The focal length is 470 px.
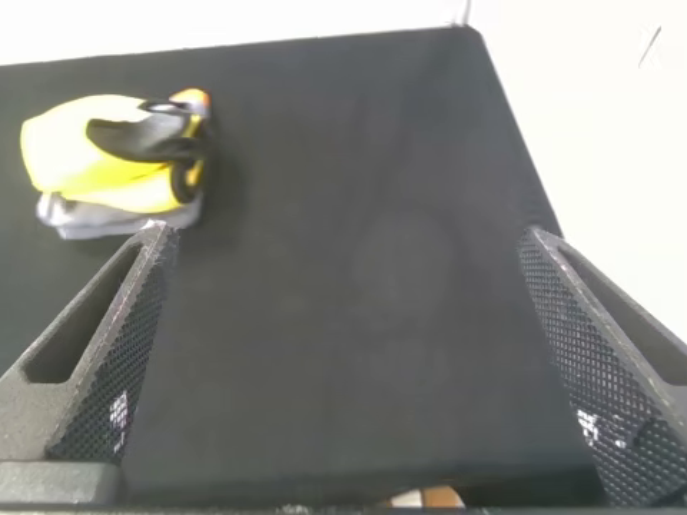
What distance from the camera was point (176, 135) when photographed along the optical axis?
44.1 centimetres

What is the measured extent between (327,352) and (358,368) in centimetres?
3.1

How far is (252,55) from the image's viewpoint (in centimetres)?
66.4

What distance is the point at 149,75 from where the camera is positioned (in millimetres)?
645

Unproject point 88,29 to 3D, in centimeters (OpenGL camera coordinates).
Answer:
(-38.2, 34.1, -66.9)

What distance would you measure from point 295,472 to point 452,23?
25.87 inches

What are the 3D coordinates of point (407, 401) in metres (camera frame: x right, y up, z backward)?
(0.052, -0.117, -0.382)

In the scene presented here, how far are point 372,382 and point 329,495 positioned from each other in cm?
9.3

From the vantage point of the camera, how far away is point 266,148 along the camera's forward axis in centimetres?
55.4

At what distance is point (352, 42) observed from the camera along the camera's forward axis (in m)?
0.676

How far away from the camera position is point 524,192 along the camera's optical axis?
507 mm

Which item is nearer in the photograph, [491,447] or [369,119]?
[491,447]

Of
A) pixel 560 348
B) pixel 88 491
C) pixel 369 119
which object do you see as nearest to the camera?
pixel 88 491

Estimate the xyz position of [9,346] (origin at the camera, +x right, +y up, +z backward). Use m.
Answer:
(-0.312, -0.083, -0.411)

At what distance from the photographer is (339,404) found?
1.248ft

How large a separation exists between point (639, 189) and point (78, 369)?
0.400 m

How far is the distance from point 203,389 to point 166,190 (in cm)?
18.3

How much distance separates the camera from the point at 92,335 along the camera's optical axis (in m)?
0.091

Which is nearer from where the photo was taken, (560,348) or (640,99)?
(560,348)

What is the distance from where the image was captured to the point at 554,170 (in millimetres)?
490

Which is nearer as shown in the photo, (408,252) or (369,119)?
(408,252)

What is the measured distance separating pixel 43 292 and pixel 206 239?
170mm

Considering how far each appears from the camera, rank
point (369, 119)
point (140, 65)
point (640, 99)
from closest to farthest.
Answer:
point (640, 99) → point (369, 119) → point (140, 65)
